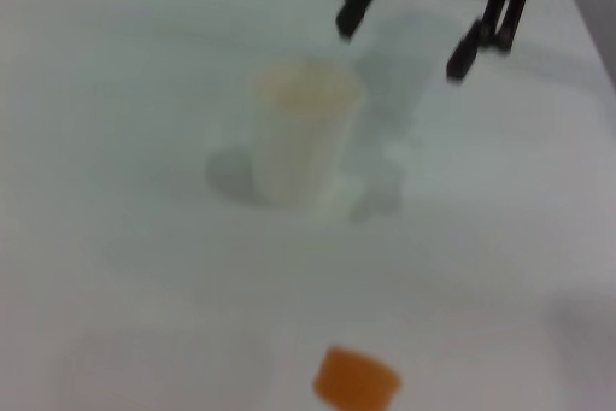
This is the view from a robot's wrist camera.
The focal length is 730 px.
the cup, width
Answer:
About 2.2 inches across.
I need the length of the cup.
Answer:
That's around 3.7 inches.
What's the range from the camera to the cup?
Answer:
The camera is 16.5 inches from the cup.
